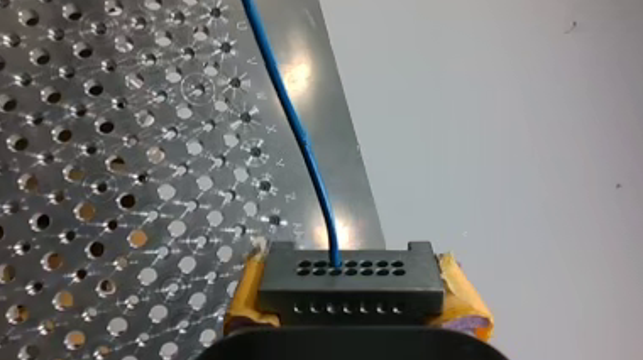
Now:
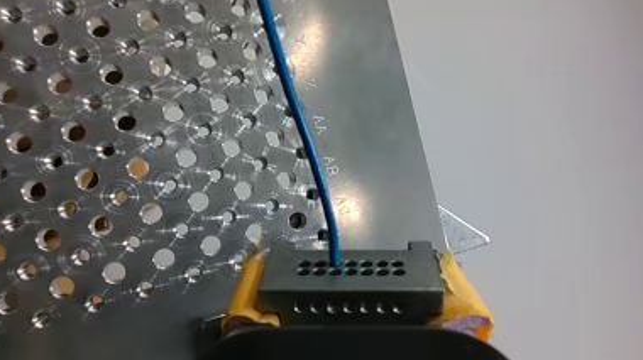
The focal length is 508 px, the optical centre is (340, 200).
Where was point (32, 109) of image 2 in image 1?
[61, 233]
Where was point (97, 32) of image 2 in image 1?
[114, 167]
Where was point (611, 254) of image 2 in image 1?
[557, 321]
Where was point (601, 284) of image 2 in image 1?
[549, 348]
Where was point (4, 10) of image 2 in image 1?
[38, 154]
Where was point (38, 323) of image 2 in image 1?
out of view
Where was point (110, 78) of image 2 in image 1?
[125, 203]
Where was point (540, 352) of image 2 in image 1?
out of view
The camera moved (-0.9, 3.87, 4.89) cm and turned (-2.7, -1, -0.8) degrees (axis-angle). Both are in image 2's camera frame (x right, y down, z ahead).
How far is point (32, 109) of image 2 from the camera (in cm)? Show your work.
Match in image 1: (61, 233)
Lens distortion: small
Without the rotation = (61, 233) rotated by (2.7, 1, 0.8) degrees = (73, 205)
Parallax in y = 205 - 109 = 96 px
Pixels from centre = 205 - 200 = 5 px
Depth = (focal length × move down - pixels from centre × move ahead) / parallax = (508 × 3.87 - 5 × 4.89) / 96 = (1965.96 - 24.45) / 96 = 1941.51 / 96 = 20.2 cm
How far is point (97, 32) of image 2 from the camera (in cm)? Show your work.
Match in image 1: (114, 167)
Lens distortion: small
Without the rotation = (114, 167) rotated by (2.7, 1, 0.8) degrees = (124, 140)
Parallax in y = 140 - 32 = 108 px
Pixels from centre = 140 - 200 = -60 px
Depth = (focal length × move down - pixels from centre × move ahead) / parallax = (508 × 3.87 - (-60) × 4.89) / 108 = (1965.96 - (-293.4)) / 108 = 2259.36 / 108 = 20.9 cm
